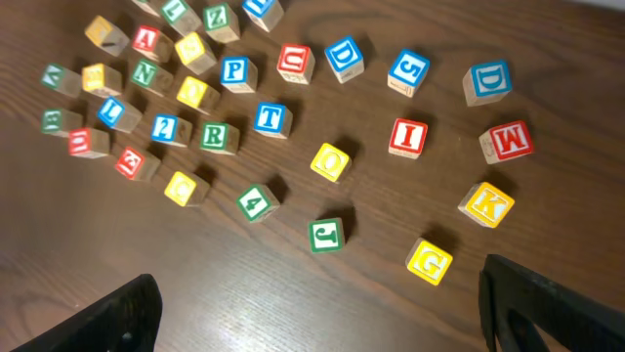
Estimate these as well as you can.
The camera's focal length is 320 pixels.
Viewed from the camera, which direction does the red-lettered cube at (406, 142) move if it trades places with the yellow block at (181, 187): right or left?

left

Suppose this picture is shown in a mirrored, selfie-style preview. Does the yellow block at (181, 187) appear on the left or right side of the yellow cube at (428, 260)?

right

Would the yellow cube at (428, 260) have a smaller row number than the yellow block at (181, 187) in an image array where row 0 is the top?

no

